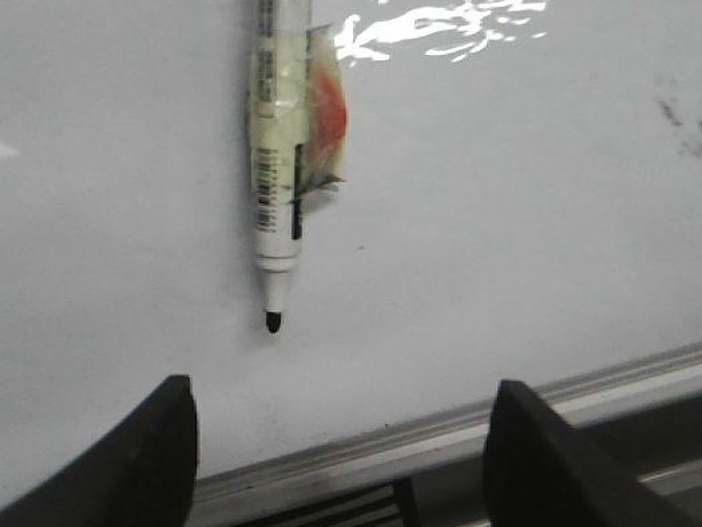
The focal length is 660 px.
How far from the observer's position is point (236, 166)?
0.655 feet

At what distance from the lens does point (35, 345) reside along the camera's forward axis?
0.686 ft

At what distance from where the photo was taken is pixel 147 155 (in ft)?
0.640

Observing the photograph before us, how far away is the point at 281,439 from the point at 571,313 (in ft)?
0.356

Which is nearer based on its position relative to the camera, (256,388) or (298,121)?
(298,121)

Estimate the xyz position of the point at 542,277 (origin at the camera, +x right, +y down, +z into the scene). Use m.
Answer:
(0.064, 0.005, 0.223)

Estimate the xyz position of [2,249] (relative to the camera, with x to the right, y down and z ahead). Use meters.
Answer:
(-0.105, -0.004, 0.198)

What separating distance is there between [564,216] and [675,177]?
37mm

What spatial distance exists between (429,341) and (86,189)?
120 mm

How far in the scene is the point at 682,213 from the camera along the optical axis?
220 mm

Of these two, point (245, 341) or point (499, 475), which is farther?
point (245, 341)

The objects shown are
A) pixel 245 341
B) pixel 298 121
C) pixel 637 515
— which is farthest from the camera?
pixel 245 341

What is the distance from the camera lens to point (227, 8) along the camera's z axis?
18.5 centimetres

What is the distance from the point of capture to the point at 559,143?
0.210 m

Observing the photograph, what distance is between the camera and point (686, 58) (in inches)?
8.10

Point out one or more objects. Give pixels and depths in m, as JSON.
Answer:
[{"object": "white marker", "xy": [276, 143], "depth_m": 0.174}, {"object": "board", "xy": [558, 264], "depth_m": 0.222}]

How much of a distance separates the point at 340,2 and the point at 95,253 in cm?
10.6

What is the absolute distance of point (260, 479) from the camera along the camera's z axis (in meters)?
0.233
